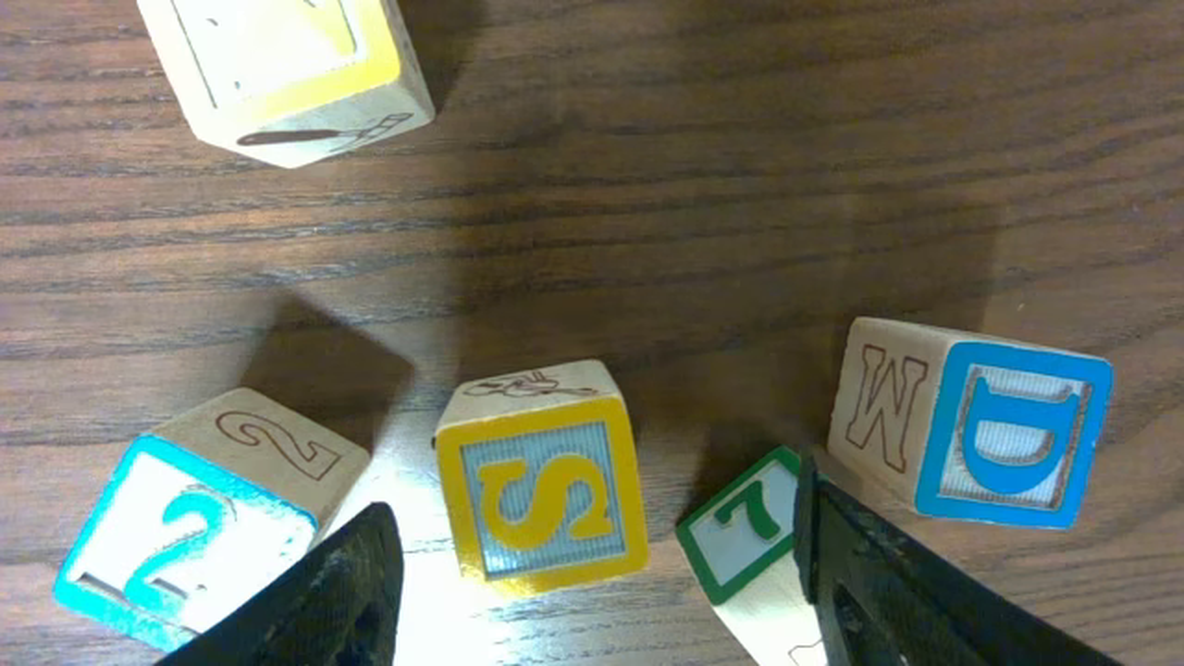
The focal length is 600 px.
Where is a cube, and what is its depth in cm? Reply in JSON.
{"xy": [968, 417], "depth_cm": 9.7}
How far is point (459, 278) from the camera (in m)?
0.12
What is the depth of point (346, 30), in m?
0.08
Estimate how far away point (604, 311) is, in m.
0.12
